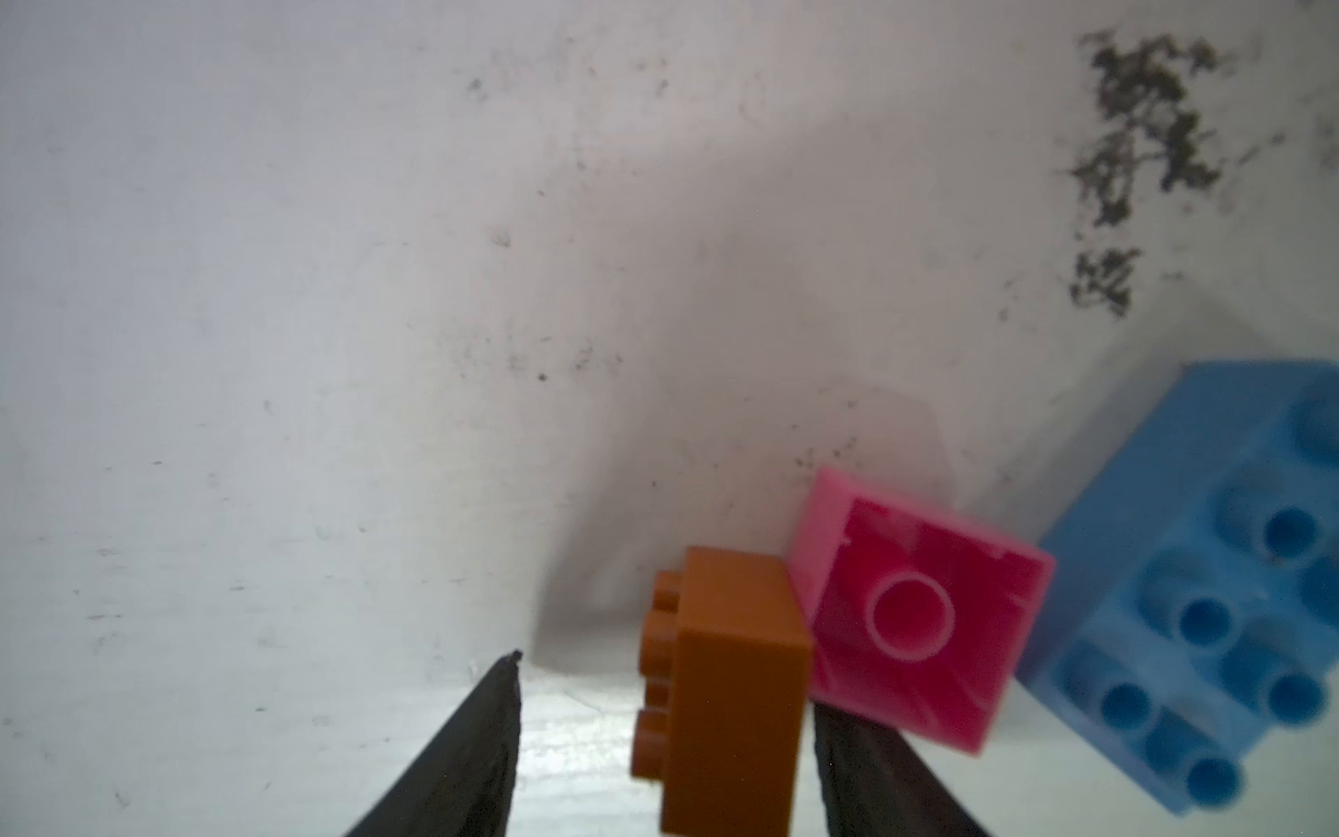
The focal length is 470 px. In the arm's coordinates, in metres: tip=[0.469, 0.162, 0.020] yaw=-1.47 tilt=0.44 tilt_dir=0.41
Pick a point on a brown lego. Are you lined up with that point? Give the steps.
Brown lego: at (727, 643)
Spot straight below the gripper: (662, 678)
Offset right in the picture ≈ 0.012 m
Offset up in the picture ≈ 0.022 m
Picture right, in the arm's axes = (cos(yaw), sin(yaw)) = (cos(-1.47), sin(-1.47)) = (0.101, -0.995)
Picture up, in the arm's axes = (-sin(yaw), cos(yaw)) = (0.995, 0.101)
Move = offset right · picture right + offset up · picture up = 0.012 · (0.101, -0.995) + 0.022 · (0.995, 0.101) = (0.023, -0.010) m
New position = tip + move = (0.469, 0.162) + (0.023, -0.010) = (0.492, 0.152) m
Distance to move = √(0.023² + (-0.010)²) = 0.025 m
Lined up (within 0.02 m)? 0.025 ≥ 0.02, so no
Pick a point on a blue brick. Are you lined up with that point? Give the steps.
Blue brick: at (1183, 646)
Spot straight below the gripper: (662, 678)
Offset right in the picture ≈ 0.079 m
Offset up in the picture ≈ 0.019 m
Picture right, in the arm's axes = (cos(yaw), sin(yaw)) = (cos(-1.47), sin(-1.47)) = (0.101, -0.995)
Picture up, in the arm's axes = (-sin(yaw), cos(yaw)) = (0.995, 0.101)
Move = offset right · picture right + offset up · picture up = 0.079 · (0.101, -0.995) + 0.019 · (0.995, 0.101) = (0.027, -0.077) m
New position = tip + move = (0.469, 0.162) + (0.027, -0.077) = (0.496, 0.085) m
Distance to move = √(0.027² + (-0.077)²) = 0.082 m
Lined up (within 0.02 m)? 0.082 ≥ 0.02, so no
